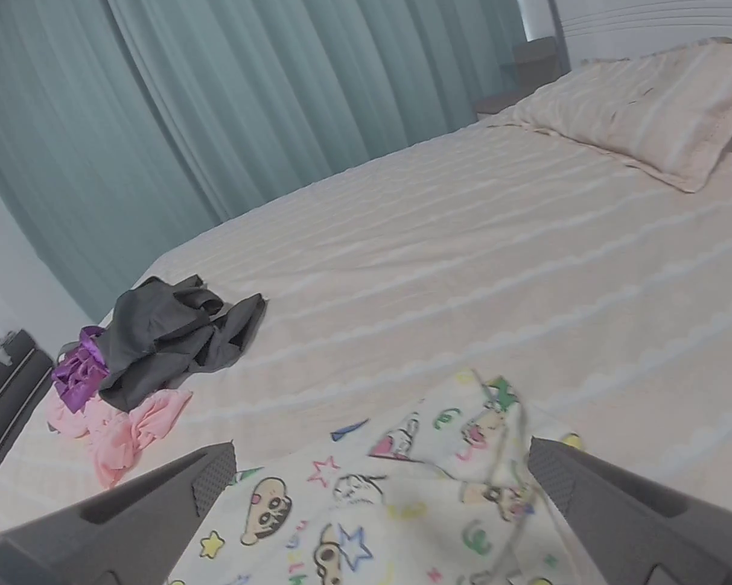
[request] Next: pixel column 264, row 26 or pixel column 560, row 92, which is closer to the camera?
[reply] pixel column 560, row 92
[request] How far off is pixel column 386, row 225 from whoever took this picture, in cm? Leave out the unit.
[reply] 58.3
[request] Give me the range from the camera to pixel column 337, row 152. Answer in cm. Leave out the unit.
[reply] 143.0
[request] Estimate depth: pixel column 294, row 519. Answer in cm. Leave out the unit.
[reply] 17.9
[request] How much distance separates the camera from pixel column 343, row 178, in cm? Leave out the unit.
[reply] 109.0
[request] Let me know the depth of pixel column 461, row 305. Answer in cm. Leave out the unit.
[reply] 33.4
